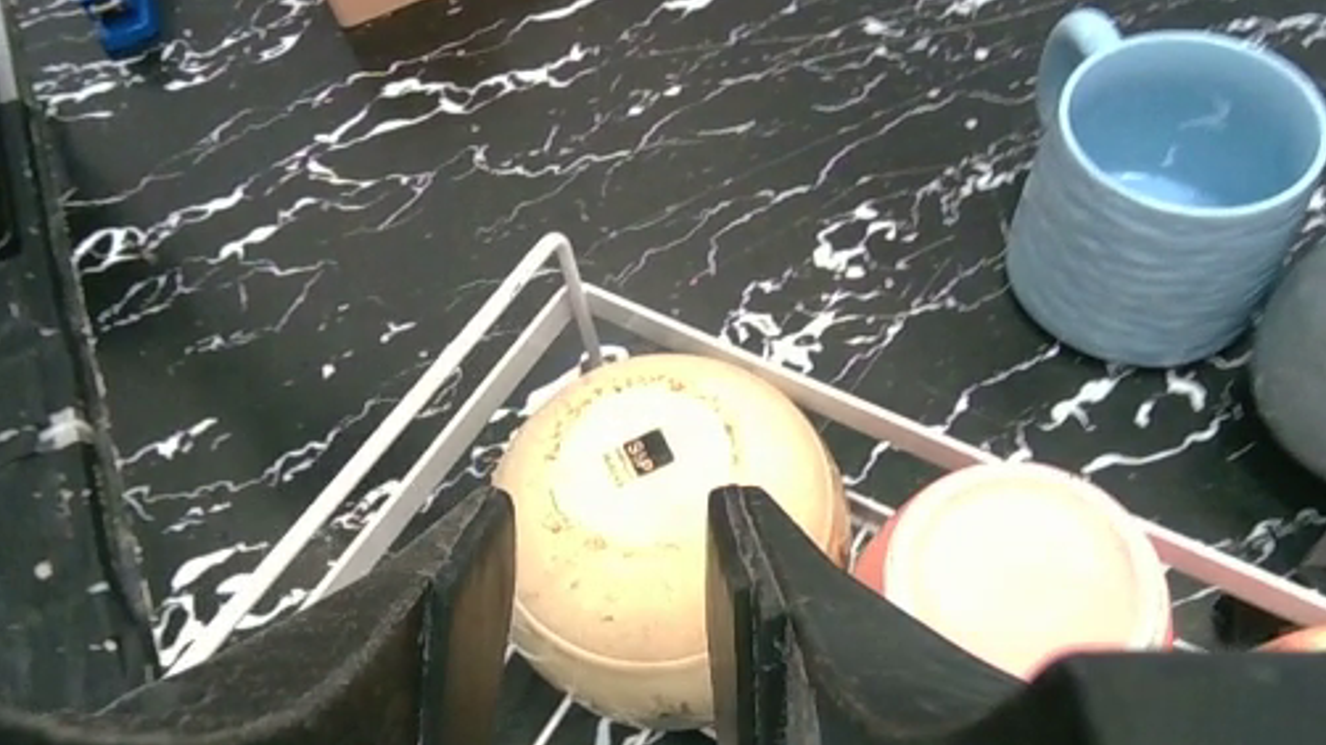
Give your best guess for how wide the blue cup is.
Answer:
9.0 cm
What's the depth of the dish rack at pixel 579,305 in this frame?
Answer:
32.7 cm
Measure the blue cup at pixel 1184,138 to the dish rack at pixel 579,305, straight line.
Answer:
25.3 cm
